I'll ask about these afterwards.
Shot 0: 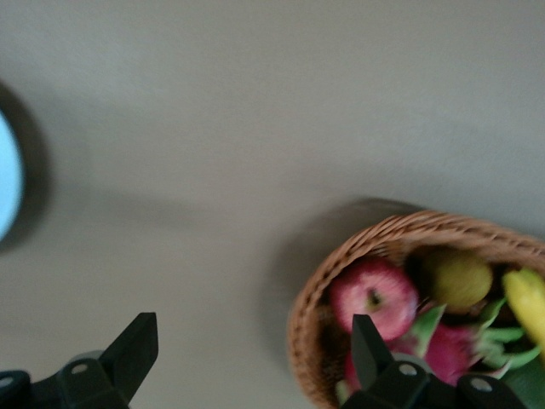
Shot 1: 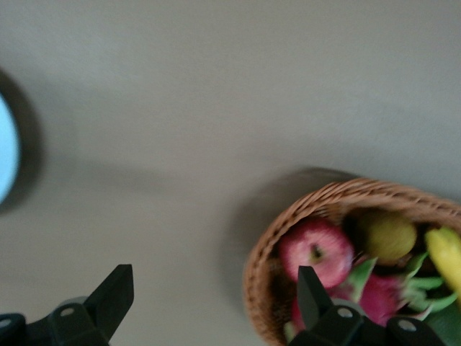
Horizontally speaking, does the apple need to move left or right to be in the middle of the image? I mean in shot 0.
left
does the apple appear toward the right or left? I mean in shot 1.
right
